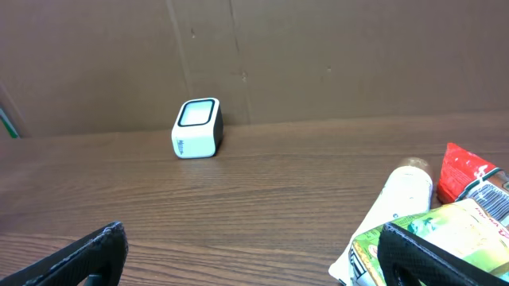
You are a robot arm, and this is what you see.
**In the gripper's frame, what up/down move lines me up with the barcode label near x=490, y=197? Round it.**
It's 4 in down in the gripper's frame.

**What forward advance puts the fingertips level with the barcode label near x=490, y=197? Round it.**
Estimated 6 in.

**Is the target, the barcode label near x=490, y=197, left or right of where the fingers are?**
The barcode label near x=490, y=197? right.

